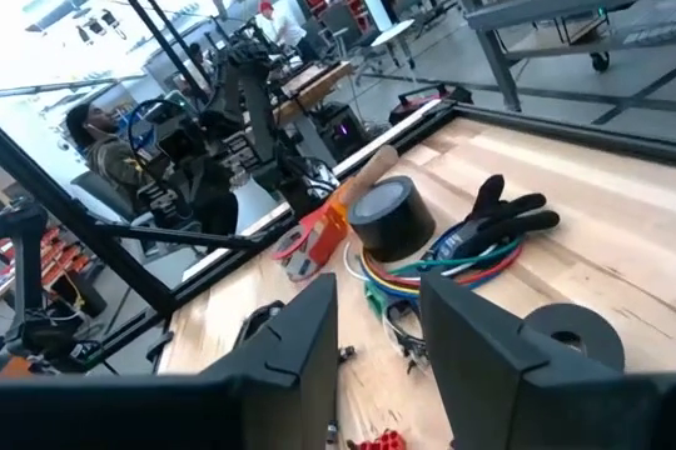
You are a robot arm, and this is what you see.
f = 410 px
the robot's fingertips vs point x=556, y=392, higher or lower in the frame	higher
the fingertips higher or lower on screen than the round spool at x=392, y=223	lower
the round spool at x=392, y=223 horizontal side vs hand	right
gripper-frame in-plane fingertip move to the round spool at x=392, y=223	right by 5.8 cm and down by 13.1 cm
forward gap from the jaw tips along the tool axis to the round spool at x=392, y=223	39.9 cm
